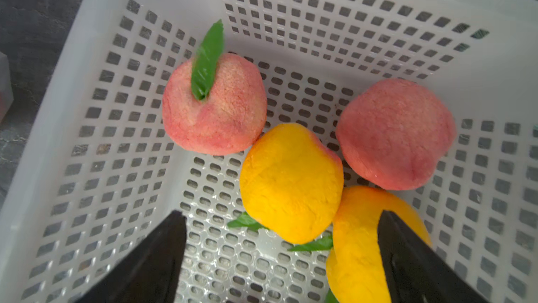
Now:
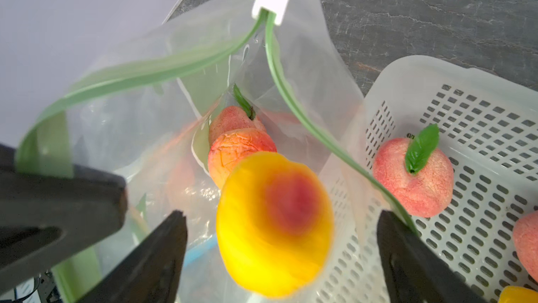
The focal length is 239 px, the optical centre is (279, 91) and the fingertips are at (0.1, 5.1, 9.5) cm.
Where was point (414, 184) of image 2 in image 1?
[204, 113]
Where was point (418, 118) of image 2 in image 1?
[229, 26]
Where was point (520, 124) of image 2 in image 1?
out of view
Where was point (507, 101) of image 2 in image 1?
out of view
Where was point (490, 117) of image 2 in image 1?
out of view
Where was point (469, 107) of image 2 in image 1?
out of view
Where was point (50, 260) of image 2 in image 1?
out of view
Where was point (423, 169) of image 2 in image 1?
[213, 88]
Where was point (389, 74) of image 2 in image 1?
out of view
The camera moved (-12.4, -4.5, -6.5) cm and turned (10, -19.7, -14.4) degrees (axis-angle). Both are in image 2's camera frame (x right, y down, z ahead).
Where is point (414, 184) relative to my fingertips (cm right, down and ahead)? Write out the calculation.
Match in image 1: (204, 113)
Lens distortion: small
With the camera's turn undone = (204, 113) rotated by (-10, 19.7, 14.4) degrees = (279, 145)
Shift in x = 279 − 414 = -135 px
Pixels from centre = 279 − 279 = 0 px
Depth = (focal length × move right − pixels from centre × move ahead) / shift = (239 × (-12.4) − 0 × (-6.5)) / (-135) = (-2963.6 − 0) / (-135) = -2963.6 / (-135) = 22.0 cm
Right of the camera ≈ 12.5 cm
Down from the camera ≈ 7.9 cm
Offset = (right, down, depth) − fingertips = (12.5, 7.9, 22.0) − (0.1, 5.1, 9.5) = (12.4, 2.8, 12.5) cm
Is that point where the fingertips would close? no
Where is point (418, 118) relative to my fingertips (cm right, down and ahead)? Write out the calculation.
Match in image 1: (229, 26)
Lens distortion: small
With the camera's turn undone = (229, 26) rotated by (-10, 19.7, 14.4) degrees = (324, 69)
Shift in x = 324 − 418 = -94 px
Pixels from centre = 324 − 279 = 45 px
Depth = (focal length × move right − pixels from centre × move ahead) / shift = (239 × (-12.4) − 45 × (-6.5)) / (-94) = (-2963.6 − (-292.5)) / (-94) = -2671.1 / (-94) = 28.4 cm
Right of the camera ≈ 16.5 cm
Down from the camera ≈ 3.0 cm
Offset = (right, down, depth) − fingertips = (16.5, 3.0, 28.4) − (0.1, 5.1, 9.5) = (16.4, -2.1, 18.9) cm
Is that point where the fingertips would close? no
